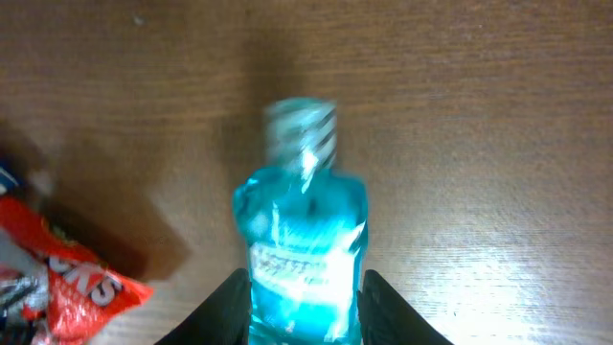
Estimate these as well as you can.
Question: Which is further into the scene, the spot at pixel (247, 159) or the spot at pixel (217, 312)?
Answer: The spot at pixel (247, 159)

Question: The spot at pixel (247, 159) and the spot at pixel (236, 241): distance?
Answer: 2.4 inches

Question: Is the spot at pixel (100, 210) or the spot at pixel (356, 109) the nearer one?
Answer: The spot at pixel (356, 109)

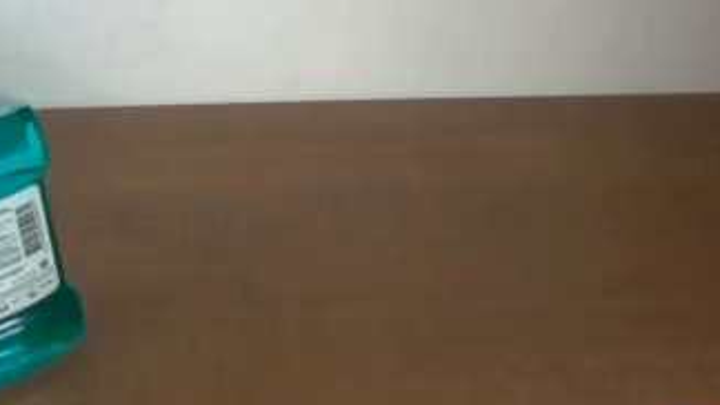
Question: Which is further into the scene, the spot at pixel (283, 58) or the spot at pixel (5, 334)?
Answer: The spot at pixel (283, 58)

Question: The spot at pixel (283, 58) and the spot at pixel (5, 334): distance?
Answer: 14.3 inches

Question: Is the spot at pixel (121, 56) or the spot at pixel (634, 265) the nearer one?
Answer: The spot at pixel (634, 265)

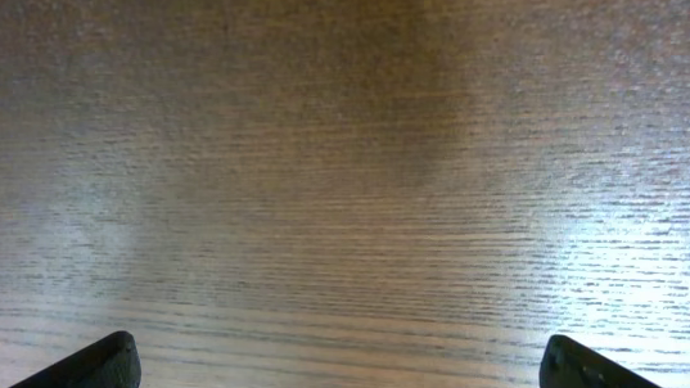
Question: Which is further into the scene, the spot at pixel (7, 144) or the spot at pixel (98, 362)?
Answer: The spot at pixel (7, 144)

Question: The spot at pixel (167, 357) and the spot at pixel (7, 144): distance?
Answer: 4.4 inches

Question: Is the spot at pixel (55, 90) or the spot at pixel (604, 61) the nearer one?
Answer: The spot at pixel (604, 61)

